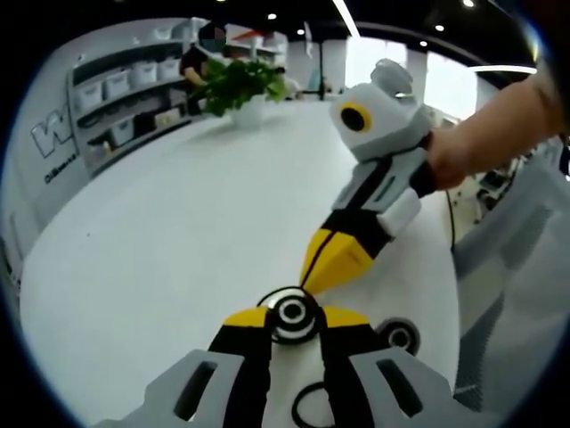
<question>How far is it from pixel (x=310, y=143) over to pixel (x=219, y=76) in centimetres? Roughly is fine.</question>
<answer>41 cm</answer>
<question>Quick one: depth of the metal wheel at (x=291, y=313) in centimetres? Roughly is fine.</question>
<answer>13 cm</answer>
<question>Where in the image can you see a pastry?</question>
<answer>not in view</answer>
